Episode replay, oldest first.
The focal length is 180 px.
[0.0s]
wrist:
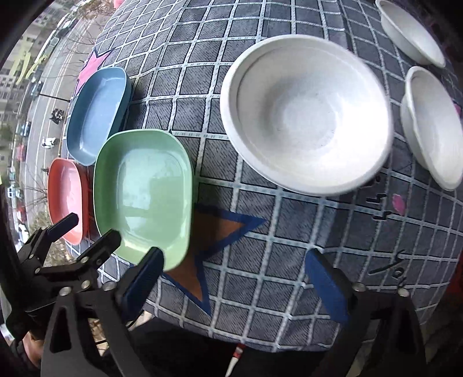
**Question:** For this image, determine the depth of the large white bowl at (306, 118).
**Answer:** I'd say 13.4 centimetres.

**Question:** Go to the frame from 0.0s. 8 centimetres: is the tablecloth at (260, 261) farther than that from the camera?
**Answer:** yes

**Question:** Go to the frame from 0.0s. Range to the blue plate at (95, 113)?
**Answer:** Around 20.0 centimetres.

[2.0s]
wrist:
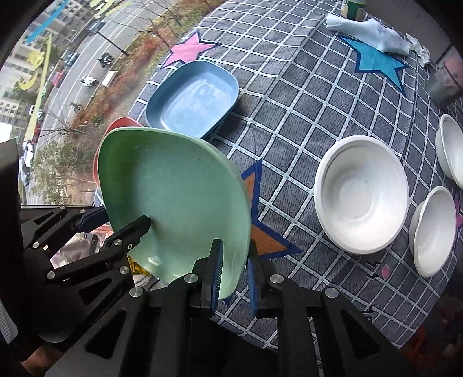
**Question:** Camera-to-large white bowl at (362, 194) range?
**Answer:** Somewhere near 18.4 centimetres.

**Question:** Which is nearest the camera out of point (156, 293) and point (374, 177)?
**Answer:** Point (156, 293) is in front.

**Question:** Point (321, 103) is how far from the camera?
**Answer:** It's roughly 22.0 centimetres from the lens.

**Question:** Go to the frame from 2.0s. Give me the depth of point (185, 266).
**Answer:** Estimated at 14.5 centimetres.

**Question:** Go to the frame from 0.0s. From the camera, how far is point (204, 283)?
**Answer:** The camera is 17.7 centimetres from point (204, 283).

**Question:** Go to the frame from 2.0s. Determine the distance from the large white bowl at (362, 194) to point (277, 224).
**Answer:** Around 12.3 centimetres, point to point.

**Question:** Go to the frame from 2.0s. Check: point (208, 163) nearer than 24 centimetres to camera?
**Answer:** yes

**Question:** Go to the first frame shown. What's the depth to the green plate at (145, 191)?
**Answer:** Roughly 18.1 centimetres.

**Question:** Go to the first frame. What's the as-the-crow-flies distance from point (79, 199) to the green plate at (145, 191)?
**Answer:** Just about 14.6 centimetres.

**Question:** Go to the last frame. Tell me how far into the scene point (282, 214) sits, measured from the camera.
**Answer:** Estimated at 23.2 centimetres.

